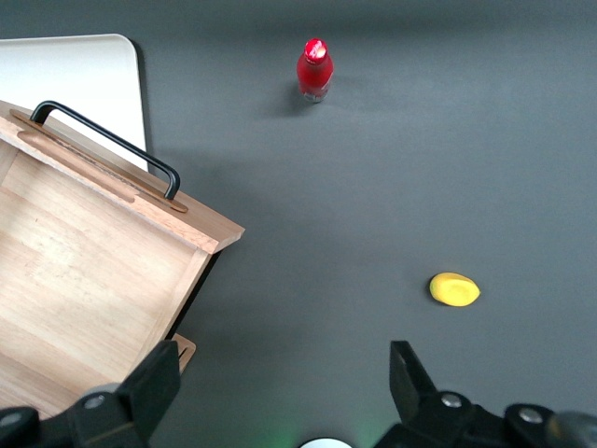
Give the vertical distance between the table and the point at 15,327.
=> It's 8.5 inches up.
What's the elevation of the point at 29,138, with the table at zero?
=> It's 11.5 inches up.
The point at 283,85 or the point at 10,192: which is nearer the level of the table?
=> The point at 283,85 is lower.
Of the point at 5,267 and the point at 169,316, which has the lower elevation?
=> It's the point at 5,267.
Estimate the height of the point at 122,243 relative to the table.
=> Its height is 8.2 inches.
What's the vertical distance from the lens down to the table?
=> The camera is at 25.3 inches.
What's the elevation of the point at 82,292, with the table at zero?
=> It's 8.3 inches up.
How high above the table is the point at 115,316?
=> Its height is 8.3 inches.
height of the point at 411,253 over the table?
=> Its height is 0.0 inches.
